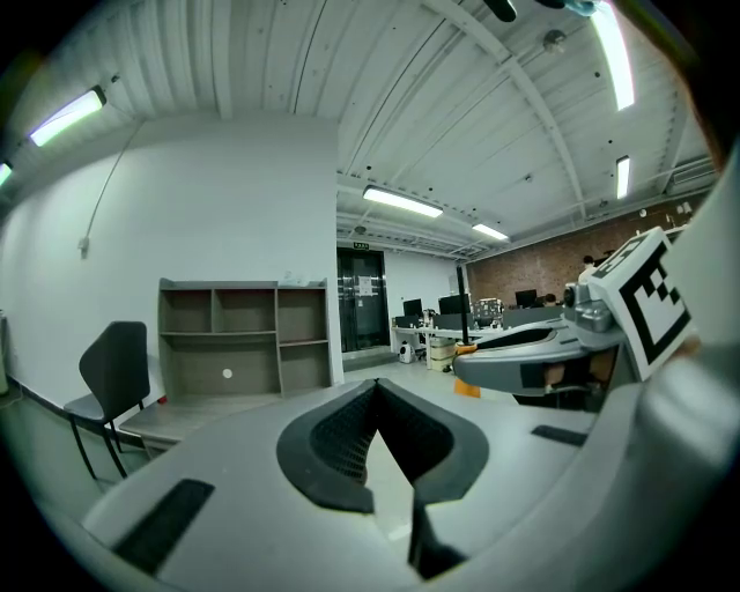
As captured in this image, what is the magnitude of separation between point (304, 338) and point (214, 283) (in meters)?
0.554

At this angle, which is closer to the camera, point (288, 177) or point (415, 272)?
point (288, 177)

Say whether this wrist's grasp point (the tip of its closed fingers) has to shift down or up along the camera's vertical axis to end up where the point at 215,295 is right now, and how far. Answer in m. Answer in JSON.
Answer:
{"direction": "up", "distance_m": 0.049}

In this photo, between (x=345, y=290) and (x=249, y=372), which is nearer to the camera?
(x=249, y=372)

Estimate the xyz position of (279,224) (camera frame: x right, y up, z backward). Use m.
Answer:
(-0.564, 0.419, -0.935)

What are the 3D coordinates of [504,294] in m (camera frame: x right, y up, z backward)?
(3.625, 0.005, -4.148)

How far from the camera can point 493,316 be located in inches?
85.96

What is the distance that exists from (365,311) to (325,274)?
2994mm

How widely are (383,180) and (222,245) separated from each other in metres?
2.128

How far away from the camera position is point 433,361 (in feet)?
9.647

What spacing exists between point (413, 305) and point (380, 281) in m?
1.104

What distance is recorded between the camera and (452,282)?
4961mm

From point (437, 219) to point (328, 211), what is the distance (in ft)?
9.056

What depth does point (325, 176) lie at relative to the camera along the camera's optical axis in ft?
3.630

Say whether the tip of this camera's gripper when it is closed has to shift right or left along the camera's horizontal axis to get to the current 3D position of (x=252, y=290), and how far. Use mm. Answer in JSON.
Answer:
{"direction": "left", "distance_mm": 620}

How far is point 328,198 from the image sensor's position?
1096 millimetres

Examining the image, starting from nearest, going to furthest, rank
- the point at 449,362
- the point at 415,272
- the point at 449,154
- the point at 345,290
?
the point at 449,154 → the point at 449,362 → the point at 345,290 → the point at 415,272

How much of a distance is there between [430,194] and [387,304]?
246.4cm

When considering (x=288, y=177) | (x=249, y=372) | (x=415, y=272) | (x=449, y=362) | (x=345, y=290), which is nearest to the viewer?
(x=249, y=372)

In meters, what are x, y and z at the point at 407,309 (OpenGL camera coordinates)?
(0.728, -0.315, -3.629)

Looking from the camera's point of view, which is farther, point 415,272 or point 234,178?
point 415,272

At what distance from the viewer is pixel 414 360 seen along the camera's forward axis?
352.3cm

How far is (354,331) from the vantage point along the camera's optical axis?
3.802 meters

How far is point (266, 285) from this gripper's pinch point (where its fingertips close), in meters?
0.891

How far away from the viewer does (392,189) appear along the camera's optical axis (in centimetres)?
233.7

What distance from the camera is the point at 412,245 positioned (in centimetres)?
422.1

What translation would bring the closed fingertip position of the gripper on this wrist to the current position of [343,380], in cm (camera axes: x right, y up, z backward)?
(-18.5, -47.4, -87.8)
